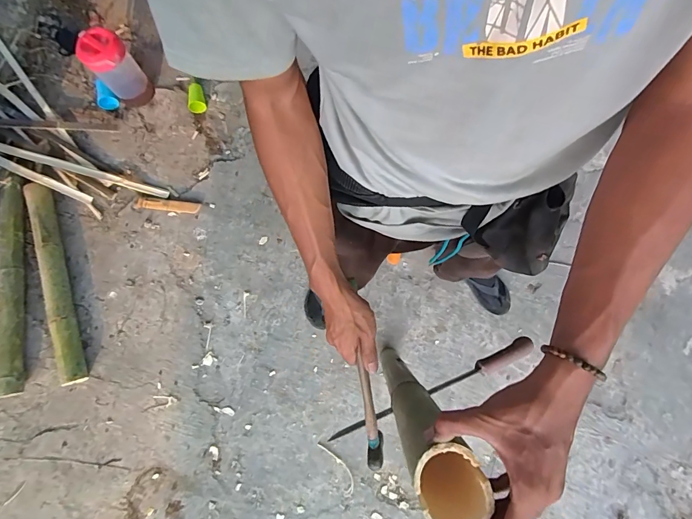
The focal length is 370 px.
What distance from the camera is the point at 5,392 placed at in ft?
4.398

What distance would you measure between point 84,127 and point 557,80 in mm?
1934

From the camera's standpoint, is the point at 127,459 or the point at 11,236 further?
the point at 11,236

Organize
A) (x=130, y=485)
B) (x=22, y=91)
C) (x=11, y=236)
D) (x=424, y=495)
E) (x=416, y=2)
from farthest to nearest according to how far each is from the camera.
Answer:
1. (x=22, y=91)
2. (x=11, y=236)
3. (x=130, y=485)
4. (x=424, y=495)
5. (x=416, y=2)

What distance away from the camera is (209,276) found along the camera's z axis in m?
1.465

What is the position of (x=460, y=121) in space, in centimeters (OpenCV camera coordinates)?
(8.9, -10.8, 29.3)

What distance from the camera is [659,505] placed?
127.2 centimetres

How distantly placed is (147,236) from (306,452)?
3.388 feet

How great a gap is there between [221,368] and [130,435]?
0.395m

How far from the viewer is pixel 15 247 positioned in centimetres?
145.5

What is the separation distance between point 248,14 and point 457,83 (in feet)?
0.539

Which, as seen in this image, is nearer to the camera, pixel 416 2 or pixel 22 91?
pixel 416 2

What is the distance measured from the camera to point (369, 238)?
584mm

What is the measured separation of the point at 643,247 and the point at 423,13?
0.246 metres

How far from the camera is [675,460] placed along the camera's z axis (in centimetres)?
130.1

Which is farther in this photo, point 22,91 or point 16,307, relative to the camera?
point 22,91

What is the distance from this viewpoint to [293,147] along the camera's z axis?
1.376 feet

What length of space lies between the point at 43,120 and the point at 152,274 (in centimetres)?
86.8

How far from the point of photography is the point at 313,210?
45.1cm

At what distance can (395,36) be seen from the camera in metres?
0.233

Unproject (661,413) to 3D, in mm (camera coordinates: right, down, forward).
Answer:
(1111, 542, 1320)

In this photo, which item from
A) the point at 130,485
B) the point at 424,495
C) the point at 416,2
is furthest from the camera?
the point at 130,485

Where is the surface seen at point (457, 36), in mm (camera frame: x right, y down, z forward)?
(70, -139, 234)
